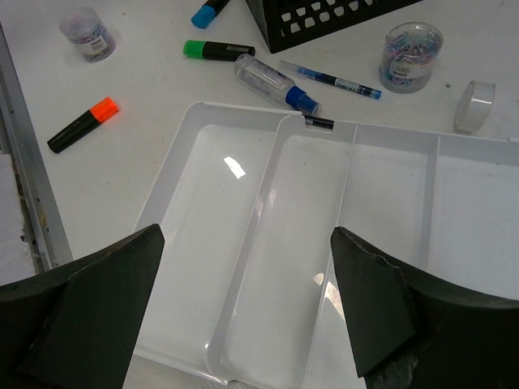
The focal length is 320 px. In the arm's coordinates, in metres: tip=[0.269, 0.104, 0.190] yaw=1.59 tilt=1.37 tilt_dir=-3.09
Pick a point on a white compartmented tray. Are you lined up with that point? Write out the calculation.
White compartmented tray: pixel (253, 190)
Spot straight below the gripper: (278, 300)
Gap right in the picture ≈ -0.027 m
Gap up in the picture ≈ 0.119 m
Picture right, in the arm's axes = (cos(yaw), sin(yaw)) = (cos(1.59), sin(1.59)) = (-0.019, 1.000)
Picture up, in the arm's axes = (-sin(yaw), cos(yaw)) = (-1.000, -0.019)
Move = gap right × picture right + gap up × picture up = -0.027 × (-0.019, 1.000) + 0.119 × (-1.000, -0.019) = (-0.118, -0.029) m
Goal = tip + move = (0.269, 0.104) + (-0.118, -0.029) = (0.151, 0.075) m
Distance to move = √((-0.118)² + (-0.029)²) = 0.122 m
Lined up (within 0.02 m)? 0.122 ≥ 0.02, so no
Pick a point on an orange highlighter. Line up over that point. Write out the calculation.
Orange highlighter: pixel (107, 109)
Spot straight below the gripper: (278, 300)
Gap right in the picture ≈ -0.234 m
Gap up in the picture ≈ 0.258 m
Picture right, in the arm's axes = (cos(yaw), sin(yaw)) = (cos(1.59), sin(1.59)) = (-0.019, 1.000)
Picture up, in the arm's axes = (-sin(yaw), cos(yaw)) = (-1.000, -0.019)
Move = gap right × picture right + gap up × picture up = -0.234 × (-0.019, 1.000) + 0.258 × (-1.000, -0.019) = (-0.254, -0.239) m
Goal = tip + move = (0.269, 0.104) + (-0.254, -0.239) = (0.015, -0.135) m
Distance to move = √((-0.254)² + (-0.239)²) = 0.349 m
Lined up before moving (within 0.02 m)? 0.349 ≥ 0.02, so no
